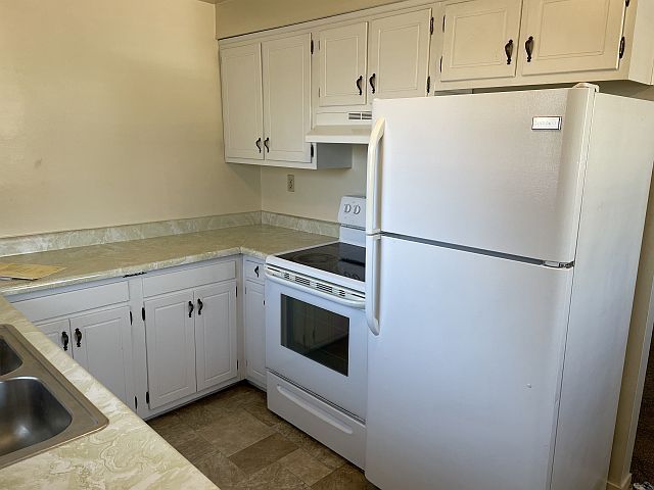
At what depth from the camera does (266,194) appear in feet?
12.7

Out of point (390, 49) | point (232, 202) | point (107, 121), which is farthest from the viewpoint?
point (232, 202)

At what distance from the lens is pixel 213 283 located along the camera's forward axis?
9.81 ft

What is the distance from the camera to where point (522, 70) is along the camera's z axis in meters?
2.02

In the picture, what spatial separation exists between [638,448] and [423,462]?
148 centimetres

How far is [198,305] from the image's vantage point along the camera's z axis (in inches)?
116

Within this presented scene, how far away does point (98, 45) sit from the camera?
294cm

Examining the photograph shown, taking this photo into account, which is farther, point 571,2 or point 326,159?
point 326,159

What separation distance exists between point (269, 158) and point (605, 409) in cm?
228

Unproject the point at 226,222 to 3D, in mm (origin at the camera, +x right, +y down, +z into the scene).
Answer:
(-728, -166, 3705)

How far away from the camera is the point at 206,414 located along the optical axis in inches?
118

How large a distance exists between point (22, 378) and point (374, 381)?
1.29 m

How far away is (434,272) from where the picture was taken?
5.96ft

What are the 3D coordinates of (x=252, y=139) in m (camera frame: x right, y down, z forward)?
(-0.49, -0.69, 3.36)

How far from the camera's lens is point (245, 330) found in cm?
318

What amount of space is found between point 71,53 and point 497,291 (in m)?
2.60

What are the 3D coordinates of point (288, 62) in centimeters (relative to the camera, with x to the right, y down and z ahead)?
(-22, -107, 301)

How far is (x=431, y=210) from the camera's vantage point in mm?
1792

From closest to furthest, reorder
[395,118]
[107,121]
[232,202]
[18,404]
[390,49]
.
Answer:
[18,404] → [395,118] → [390,49] → [107,121] → [232,202]

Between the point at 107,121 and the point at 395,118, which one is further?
the point at 107,121

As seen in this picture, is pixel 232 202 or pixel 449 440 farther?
pixel 232 202

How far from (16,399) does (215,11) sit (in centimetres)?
282

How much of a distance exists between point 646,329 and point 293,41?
7.57 feet
